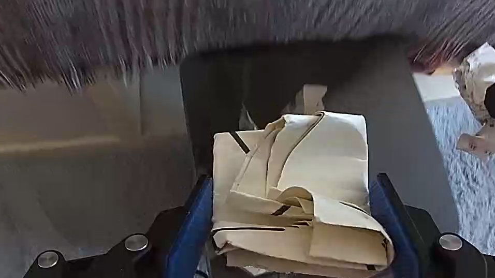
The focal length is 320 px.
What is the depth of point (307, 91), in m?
0.234
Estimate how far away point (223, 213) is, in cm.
9.9
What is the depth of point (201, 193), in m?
0.100
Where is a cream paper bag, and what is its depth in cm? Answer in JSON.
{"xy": [289, 183], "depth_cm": 10.4}
